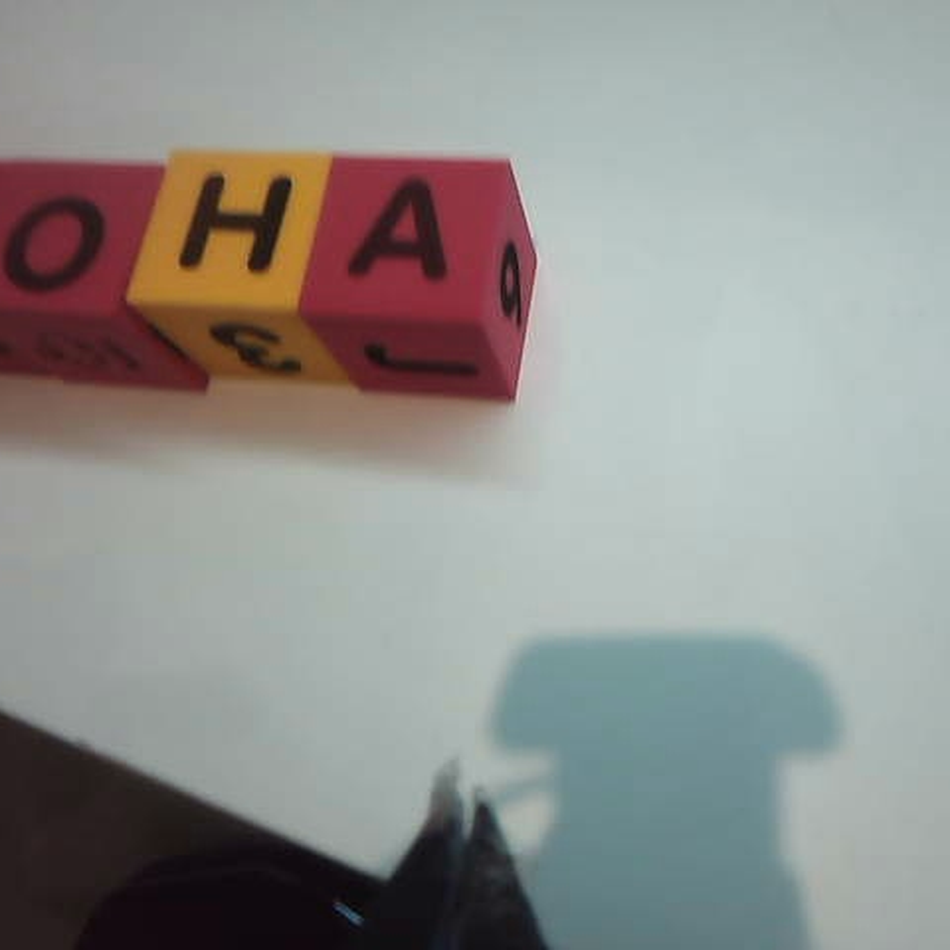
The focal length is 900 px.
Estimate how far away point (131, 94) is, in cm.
34.6
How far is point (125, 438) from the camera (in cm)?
29.1
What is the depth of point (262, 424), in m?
0.29
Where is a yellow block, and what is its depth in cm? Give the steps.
Location: (224, 258)
Edge pixels: (235, 375), (239, 153)
Apparent size = sqrt((239 - 235)^2 + (375 - 153)^2) = 222 px
True size ≈ 6.6 cm
Depth = focal length * true size / apparent size = 900 * 6.6 / 222 = 26.8 cm
